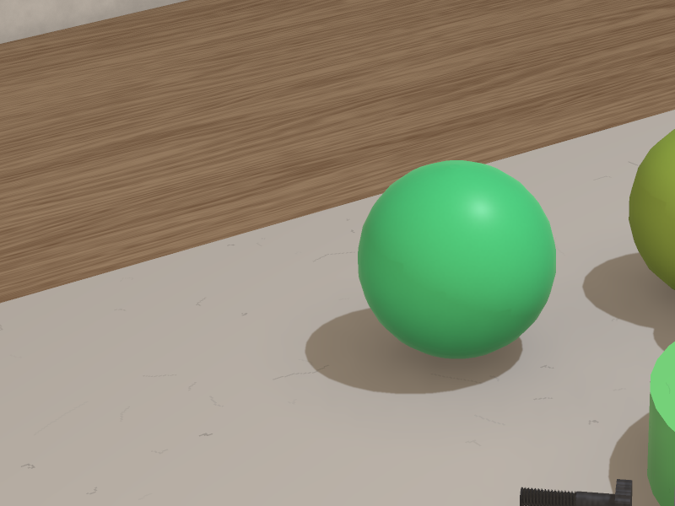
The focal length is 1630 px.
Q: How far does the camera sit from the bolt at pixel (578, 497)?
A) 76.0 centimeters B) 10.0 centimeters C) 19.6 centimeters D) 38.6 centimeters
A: D
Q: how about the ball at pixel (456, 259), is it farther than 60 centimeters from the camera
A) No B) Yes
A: A
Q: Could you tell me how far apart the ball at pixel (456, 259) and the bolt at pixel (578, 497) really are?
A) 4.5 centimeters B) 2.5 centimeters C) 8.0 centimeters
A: C
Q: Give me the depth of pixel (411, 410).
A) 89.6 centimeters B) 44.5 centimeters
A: B
